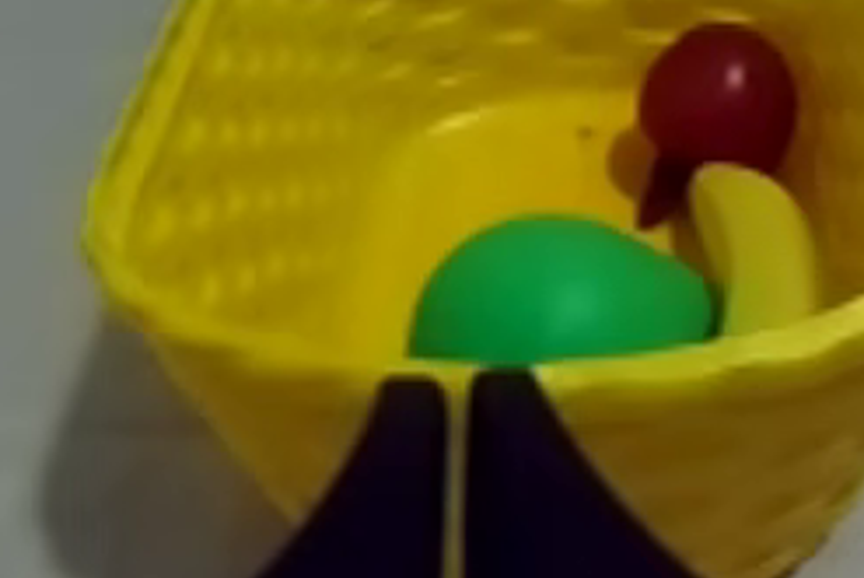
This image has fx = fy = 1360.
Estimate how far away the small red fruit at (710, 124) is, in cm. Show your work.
Actual size ≈ 4.7 cm
Edge pixels: (638, 124), (795, 124)
Size in pixels = 795 − 638 = 157 px
Distance from the camera = focal length × actual size / size in pixels = 1360 × 4.7 / 157 = 40.7 cm
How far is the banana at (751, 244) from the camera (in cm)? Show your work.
Actual size ≈ 2.8 cm
Edge pixels: (705, 257), (807, 230)
Size in pixels = √((807 − 705)² + (257 − 230)²) = 106 px
Distance from the camera = focal length × actual size / size in pixels = 1360 × 2.8 / 106 = 35.9 cm
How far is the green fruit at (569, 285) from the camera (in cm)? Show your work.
Actual size ≈ 6.8 cm
Edge pixels: (419, 304), (693, 271)
Size in pixels = √((693 − 419)² + (304 − 271)²) = 276 px
Distance from the camera = focal length × actual size / size in pixels = 1360 × 6.8 / 276 = 33.5 cm
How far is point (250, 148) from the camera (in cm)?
37.0
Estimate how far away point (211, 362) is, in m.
0.23
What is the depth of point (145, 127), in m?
0.32
